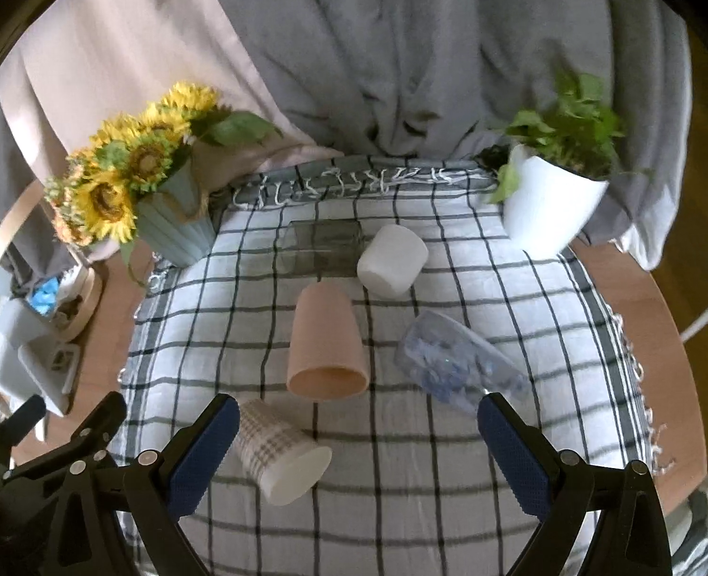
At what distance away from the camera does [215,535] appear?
194mm

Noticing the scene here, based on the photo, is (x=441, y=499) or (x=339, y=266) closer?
(x=441, y=499)

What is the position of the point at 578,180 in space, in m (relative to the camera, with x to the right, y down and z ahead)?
(0.244, -0.125, 0.234)

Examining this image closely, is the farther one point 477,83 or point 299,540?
point 477,83

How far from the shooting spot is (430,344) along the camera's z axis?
0.234 m

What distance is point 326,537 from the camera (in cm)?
19.4

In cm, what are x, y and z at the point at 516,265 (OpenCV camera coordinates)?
(22.1, -3.4, 35.4)

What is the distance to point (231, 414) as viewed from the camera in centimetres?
9.6

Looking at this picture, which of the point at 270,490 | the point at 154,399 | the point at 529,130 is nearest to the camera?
the point at 270,490

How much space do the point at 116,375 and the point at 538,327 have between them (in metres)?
0.596

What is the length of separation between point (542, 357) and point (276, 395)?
11.83 inches

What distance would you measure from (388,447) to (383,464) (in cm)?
1.7

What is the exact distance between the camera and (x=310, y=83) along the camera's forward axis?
0.335m

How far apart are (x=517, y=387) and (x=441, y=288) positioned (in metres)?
0.164

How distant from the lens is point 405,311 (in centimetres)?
33.3

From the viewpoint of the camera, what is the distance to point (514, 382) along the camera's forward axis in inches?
8.22

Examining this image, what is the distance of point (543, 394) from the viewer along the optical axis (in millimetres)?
249

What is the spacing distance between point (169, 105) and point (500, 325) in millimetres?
495

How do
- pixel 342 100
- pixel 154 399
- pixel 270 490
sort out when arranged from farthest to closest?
1. pixel 342 100
2. pixel 154 399
3. pixel 270 490

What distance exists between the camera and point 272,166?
0.473 metres

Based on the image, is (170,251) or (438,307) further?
(170,251)

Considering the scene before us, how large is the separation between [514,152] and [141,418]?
1.893 feet

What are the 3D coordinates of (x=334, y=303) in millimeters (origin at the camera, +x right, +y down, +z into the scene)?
(-19, 15, 283)
